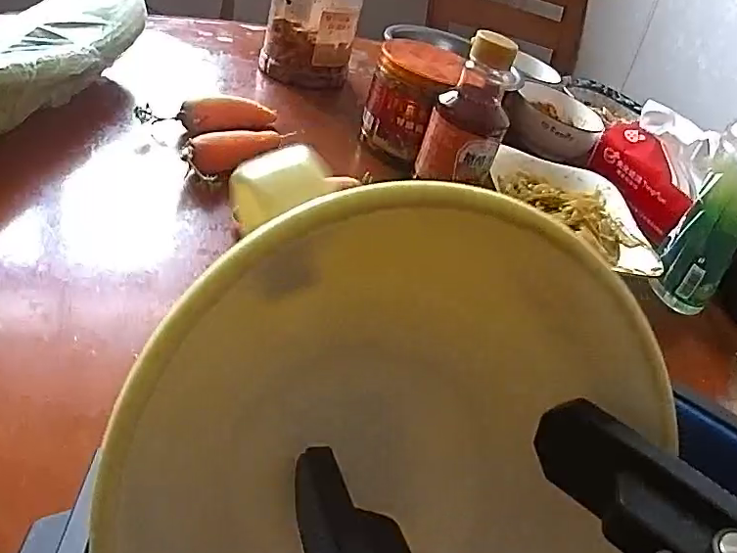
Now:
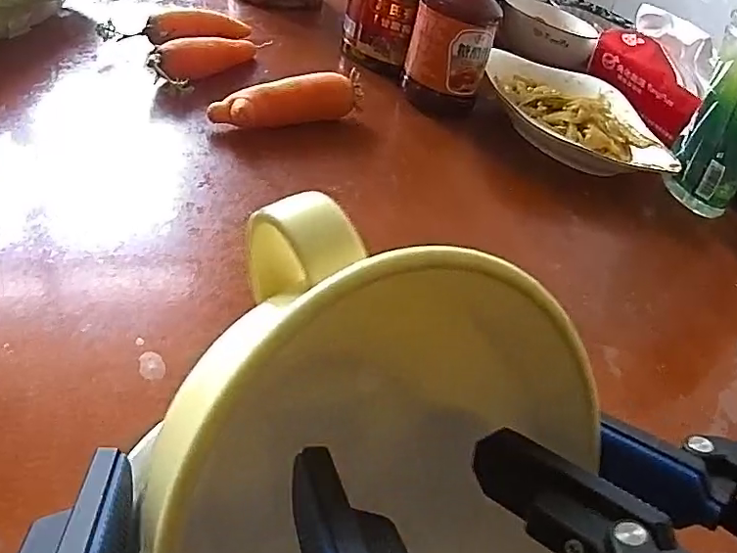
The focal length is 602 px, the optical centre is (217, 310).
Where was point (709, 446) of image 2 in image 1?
moved
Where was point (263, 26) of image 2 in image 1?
[288, 110]
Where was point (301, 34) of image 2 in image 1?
[322, 120]
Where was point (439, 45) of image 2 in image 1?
[448, 152]
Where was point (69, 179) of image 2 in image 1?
[108, 270]
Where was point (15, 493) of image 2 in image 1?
hidden
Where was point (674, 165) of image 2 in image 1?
[656, 269]
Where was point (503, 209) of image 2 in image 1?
hidden
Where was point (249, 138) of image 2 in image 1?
hidden
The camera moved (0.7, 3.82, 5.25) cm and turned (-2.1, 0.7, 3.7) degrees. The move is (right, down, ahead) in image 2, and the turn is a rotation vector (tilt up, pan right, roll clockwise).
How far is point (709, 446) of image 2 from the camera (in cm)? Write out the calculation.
Match in image 1: it moved, so can't triangulate
Depth ≈ 10.9 cm
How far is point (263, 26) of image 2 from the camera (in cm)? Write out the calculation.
Match in image 1: (288, 110)
Lens distortion: too large to triangulate
Depth ≈ 50.5 cm
